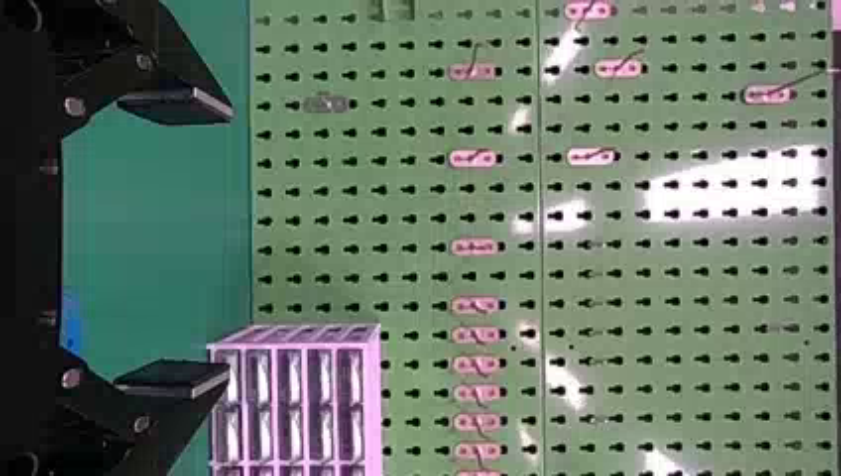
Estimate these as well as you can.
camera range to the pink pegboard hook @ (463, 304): 72.9cm
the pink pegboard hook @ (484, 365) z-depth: 72.8cm
